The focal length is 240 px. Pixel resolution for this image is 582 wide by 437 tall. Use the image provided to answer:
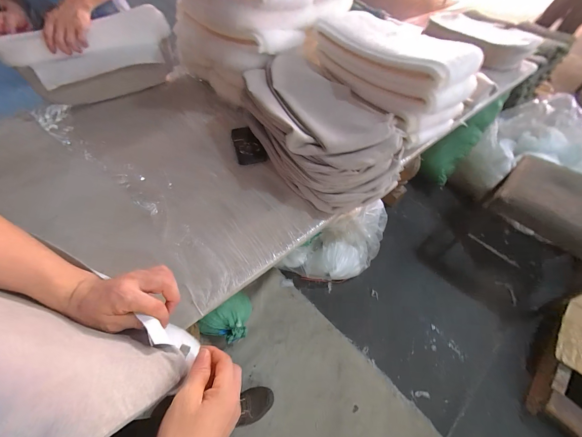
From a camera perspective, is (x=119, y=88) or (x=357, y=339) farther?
(x=357, y=339)

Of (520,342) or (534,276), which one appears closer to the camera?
(520,342)

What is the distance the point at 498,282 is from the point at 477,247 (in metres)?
0.201

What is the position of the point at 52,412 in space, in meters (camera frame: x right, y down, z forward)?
(-0.210, 0.171, 0.215)

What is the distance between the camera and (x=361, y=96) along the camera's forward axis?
747mm

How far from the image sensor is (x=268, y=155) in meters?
0.685

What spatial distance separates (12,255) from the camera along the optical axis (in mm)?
315

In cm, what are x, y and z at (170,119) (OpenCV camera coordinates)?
(-41.3, -33.9, 83.4)

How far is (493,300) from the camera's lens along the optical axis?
122.7cm

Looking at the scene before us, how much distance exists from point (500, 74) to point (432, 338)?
122.6 cm

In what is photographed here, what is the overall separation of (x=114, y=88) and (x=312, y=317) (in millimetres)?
1234

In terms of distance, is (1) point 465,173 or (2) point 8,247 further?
(1) point 465,173

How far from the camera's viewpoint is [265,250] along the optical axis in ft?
1.759

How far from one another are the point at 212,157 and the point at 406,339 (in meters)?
1.132

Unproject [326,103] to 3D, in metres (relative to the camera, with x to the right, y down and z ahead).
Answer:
(0.108, -0.348, 0.737)

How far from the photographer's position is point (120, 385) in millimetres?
255

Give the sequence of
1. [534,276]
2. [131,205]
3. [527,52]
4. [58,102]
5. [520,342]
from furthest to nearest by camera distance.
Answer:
[534,276], [520,342], [527,52], [58,102], [131,205]

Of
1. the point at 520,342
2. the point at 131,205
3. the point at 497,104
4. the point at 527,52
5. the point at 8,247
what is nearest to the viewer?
the point at 8,247

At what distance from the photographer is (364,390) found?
0.986 meters

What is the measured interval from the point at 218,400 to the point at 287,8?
895mm

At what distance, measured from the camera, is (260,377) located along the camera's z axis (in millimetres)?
1021

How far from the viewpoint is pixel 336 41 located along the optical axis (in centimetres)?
71.9

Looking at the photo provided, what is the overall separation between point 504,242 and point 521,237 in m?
0.094
